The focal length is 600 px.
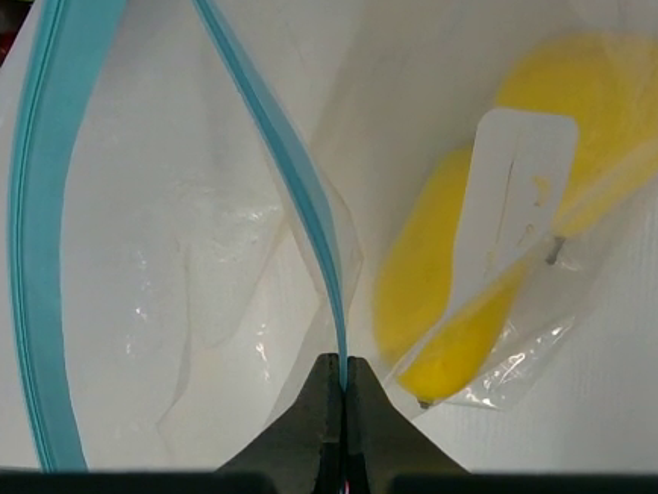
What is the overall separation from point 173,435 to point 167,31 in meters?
0.245

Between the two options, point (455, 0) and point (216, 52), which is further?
point (216, 52)

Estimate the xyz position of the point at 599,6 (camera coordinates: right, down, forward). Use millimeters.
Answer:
(125, -111, 277)

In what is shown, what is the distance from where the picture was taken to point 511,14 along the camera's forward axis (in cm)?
28.6

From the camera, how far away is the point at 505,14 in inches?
11.27

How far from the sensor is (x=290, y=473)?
2.98 inches

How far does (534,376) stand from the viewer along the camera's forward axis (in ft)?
1.056

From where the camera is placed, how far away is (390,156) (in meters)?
0.313

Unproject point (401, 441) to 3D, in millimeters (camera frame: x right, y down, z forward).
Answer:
(11, 30, 88)

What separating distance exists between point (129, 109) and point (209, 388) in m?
0.171

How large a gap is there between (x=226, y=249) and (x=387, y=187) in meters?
0.100

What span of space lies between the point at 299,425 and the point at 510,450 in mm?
278

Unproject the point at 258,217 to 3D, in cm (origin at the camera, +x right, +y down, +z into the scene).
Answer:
(-3.9, -1.6, 33.7)

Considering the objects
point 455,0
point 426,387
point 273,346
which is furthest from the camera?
point 273,346

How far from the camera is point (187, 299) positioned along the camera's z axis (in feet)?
1.176

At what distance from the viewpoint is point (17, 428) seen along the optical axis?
0.411 m

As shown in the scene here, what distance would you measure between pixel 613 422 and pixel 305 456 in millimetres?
293

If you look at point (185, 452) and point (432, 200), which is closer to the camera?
point (432, 200)

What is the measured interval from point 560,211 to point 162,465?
297mm

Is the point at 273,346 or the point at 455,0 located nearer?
the point at 455,0

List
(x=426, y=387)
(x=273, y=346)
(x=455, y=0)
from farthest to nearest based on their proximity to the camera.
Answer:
1. (x=273, y=346)
2. (x=455, y=0)
3. (x=426, y=387)

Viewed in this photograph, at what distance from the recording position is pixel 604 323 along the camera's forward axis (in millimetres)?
307

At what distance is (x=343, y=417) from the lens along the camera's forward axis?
0.102m
